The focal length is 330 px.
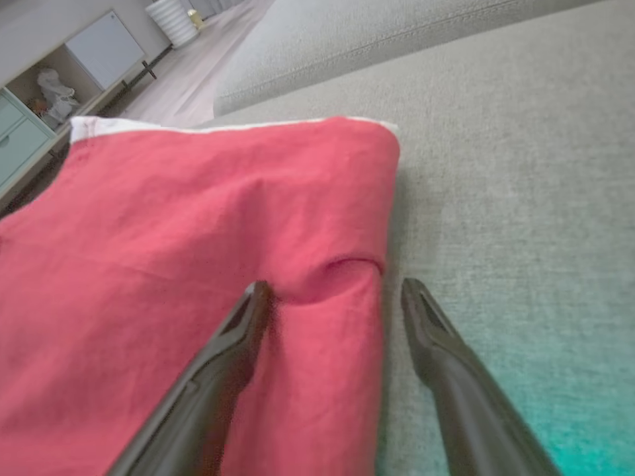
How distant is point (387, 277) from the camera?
4.33 inches

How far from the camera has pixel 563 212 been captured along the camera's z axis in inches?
3.86

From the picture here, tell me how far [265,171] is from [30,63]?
263.8 cm

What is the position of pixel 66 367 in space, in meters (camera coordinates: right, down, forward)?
(-0.071, 0.036, 0.090)

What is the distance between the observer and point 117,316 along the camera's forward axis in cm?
9.4

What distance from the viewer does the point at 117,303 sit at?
9.5 centimetres

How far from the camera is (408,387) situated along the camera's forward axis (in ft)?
0.28

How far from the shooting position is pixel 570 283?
0.08 m

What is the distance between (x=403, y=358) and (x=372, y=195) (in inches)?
1.97

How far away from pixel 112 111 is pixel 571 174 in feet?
9.87

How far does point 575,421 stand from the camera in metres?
0.07

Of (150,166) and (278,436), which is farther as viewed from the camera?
(150,166)

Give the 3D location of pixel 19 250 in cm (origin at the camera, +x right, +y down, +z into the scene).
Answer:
(-11.0, 0.4, 12.1)

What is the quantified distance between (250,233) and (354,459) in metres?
0.07

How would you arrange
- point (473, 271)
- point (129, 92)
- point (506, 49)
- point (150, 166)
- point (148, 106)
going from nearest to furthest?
point (473, 271) → point (150, 166) → point (506, 49) → point (148, 106) → point (129, 92)

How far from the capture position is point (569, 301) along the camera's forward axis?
81 mm

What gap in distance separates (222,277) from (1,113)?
2.38 metres

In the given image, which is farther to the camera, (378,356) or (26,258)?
(26,258)

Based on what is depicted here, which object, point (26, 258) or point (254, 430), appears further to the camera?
point (26, 258)

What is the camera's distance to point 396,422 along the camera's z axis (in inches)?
3.18

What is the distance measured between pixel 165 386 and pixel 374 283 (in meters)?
0.07

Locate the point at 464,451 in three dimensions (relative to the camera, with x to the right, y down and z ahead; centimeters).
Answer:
(2.8, 4.0, 5.6)

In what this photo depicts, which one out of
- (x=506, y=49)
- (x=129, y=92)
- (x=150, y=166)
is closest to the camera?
(x=150, y=166)
